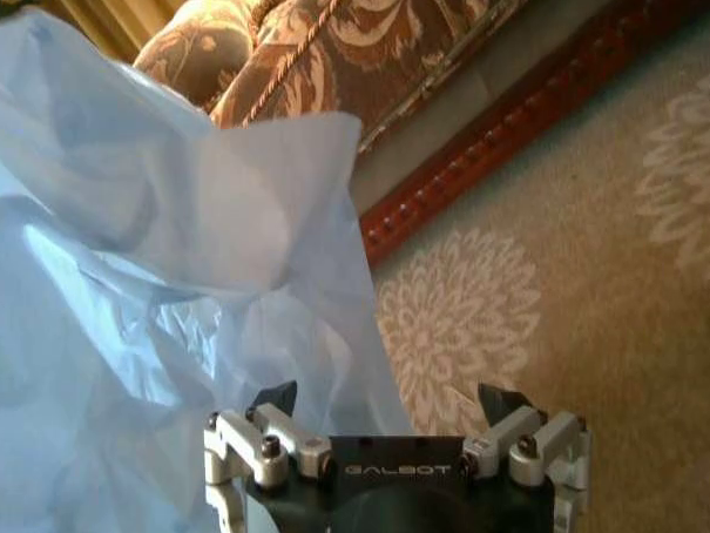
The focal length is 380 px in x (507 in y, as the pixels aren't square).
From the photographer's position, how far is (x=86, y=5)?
2.119m

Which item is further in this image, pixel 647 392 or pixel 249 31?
pixel 249 31

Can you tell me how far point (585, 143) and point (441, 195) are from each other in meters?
0.271

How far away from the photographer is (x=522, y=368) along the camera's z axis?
0.548 meters

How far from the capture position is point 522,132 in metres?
0.684

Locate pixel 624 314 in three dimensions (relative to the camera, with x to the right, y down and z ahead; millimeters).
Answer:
(352, 46, 483)

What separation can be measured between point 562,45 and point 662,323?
0.381 meters

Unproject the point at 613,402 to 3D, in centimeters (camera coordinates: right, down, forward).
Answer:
(30.6, 12.1, 44.0)

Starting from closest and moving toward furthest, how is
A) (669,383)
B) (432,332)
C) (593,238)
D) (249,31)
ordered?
1. (669,383)
2. (593,238)
3. (432,332)
4. (249,31)

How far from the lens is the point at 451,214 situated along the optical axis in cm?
86.8

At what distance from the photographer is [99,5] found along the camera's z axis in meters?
2.116

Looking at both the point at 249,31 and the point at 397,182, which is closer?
the point at 397,182

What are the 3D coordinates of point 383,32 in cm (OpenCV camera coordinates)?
(4.3, -26.8, 57.9)

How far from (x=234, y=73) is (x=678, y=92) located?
0.859m

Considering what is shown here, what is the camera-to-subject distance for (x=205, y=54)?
33.68 inches

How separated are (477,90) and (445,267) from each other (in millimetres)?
266

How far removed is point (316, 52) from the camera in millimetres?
612

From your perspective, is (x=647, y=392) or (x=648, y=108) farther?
(x=648, y=108)

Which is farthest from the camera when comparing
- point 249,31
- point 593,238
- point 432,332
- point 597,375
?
point 249,31

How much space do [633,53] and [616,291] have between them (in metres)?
0.331

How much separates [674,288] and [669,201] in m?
0.119

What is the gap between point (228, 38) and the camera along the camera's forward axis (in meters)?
0.906

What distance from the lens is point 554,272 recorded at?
0.595 m
